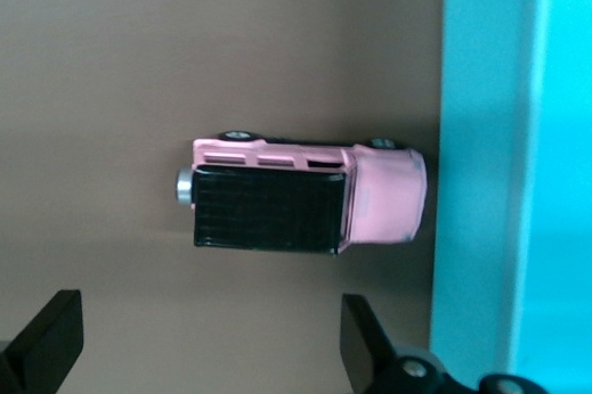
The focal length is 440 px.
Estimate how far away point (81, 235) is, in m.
0.258
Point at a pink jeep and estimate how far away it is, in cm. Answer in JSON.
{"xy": [260, 194], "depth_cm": 20.0}
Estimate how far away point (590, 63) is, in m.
0.226
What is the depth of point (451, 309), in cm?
23.1
